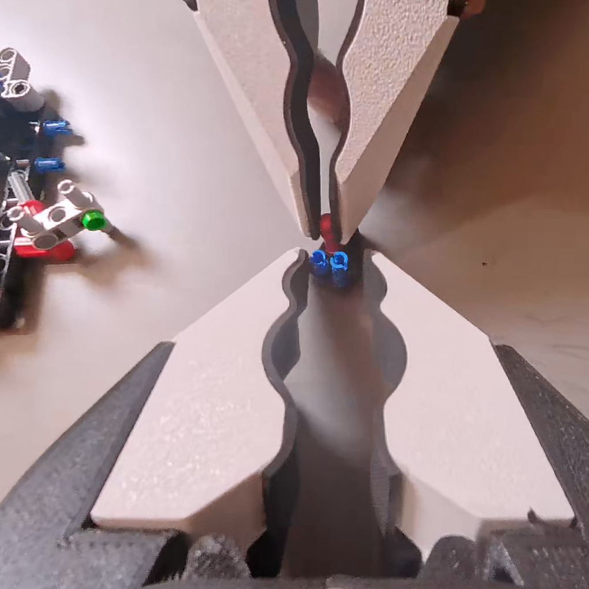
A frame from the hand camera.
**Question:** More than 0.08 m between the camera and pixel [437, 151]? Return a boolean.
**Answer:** true

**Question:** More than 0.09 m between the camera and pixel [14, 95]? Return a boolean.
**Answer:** true

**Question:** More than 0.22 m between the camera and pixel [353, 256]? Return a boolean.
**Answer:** false

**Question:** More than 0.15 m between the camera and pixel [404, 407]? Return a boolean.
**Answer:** false

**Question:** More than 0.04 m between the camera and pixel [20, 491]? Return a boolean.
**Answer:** true

